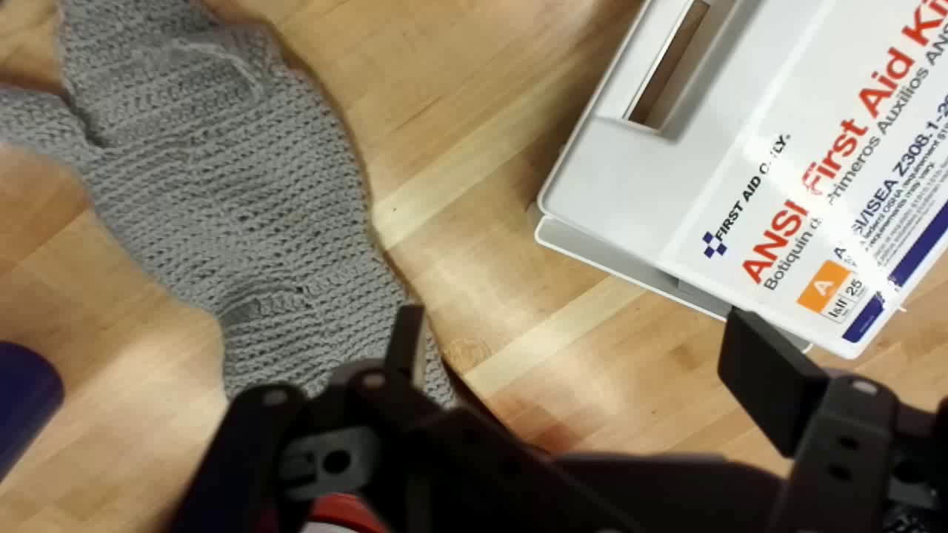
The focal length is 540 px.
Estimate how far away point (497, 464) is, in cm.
8.4
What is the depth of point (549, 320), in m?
0.374
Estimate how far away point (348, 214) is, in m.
0.325
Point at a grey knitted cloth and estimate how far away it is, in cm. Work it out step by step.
Pixel: (195, 132)
Endpoints: (133, 256), (317, 92)
Size in the image = sqrt((317 - 133)^2 + (256 - 92)^2) = 246 px
Physical size: about 14.3 cm
Distance = focal length * physical size / size in the image = 540 * 14.3 / 246 = 31.4 cm
